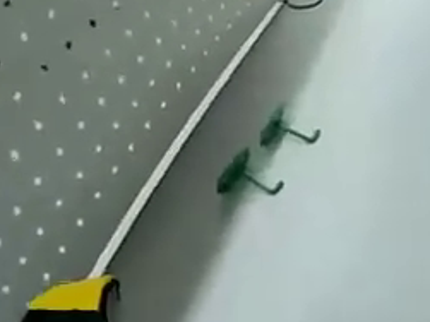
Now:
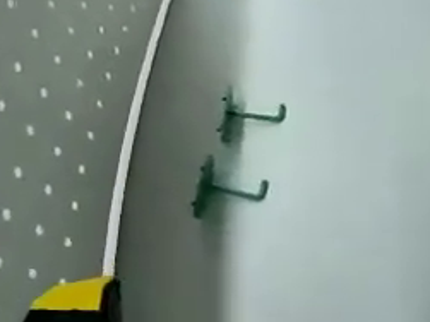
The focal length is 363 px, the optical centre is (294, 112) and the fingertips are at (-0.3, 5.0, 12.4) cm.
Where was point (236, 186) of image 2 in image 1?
[260, 180]
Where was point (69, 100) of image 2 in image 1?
[139, 92]
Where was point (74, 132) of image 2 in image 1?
[134, 118]
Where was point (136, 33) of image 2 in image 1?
[215, 58]
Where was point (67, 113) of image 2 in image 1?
[134, 102]
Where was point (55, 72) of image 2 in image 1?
[135, 68]
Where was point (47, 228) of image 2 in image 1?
[86, 175]
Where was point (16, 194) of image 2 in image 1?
[71, 143]
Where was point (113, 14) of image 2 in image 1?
[198, 38]
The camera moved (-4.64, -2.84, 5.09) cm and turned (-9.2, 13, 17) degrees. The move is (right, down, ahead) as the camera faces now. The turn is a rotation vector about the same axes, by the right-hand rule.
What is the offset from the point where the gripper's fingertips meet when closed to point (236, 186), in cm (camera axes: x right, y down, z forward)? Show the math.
Same point in image 1: (260, 180)
Lens distortion: small
With the camera's turn undone = (260, 180) rotated by (9.2, -13, -17) degrees = (190, 143)
Shift in x = 190 − 236 = -46 px
Pixels from centre = 190 − 294 = -104 px
Depth = (focal length × move right − pixels from centre × move ahead) / shift = (363 × (-4.64) − (-104) × 5.09) / (-46) = (-1684.32 − (-529.36)) / (-46) = -1154.96 / (-46) = 25.1 cm
Right of the camera = (x − centre x) × depth / focal length = (236 − 294) × 25.1 / 363 = -4.0 cm
Down from the camera = (y − centre y) × depth / focal length = (186 − 112) × 25.1 / 363 = 5.1 cm
From the fingertips = (right, down, depth) − fingertips = (-4.0, 5.1, 25.1) − (-0.3, 5.0, 12.4) = (-3.7, 0.1, 12.7) cm
Between the fingers? no
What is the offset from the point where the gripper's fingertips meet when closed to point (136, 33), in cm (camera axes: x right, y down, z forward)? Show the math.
Same point in image 1: (215, 58)
Lens distortion: too large to triangulate
Depth ≈ 29.7 cm
Right of the camera ≈ -14.1 cm
Down from the camera ≈ -7.1 cm
From the fingertips = (right, down, depth) − fingertips = (-14.1, -7.1, 29.7) − (-0.3, 5.0, 12.4) = (-13.8, -12.1, 17.3) cm
Between the fingers? no
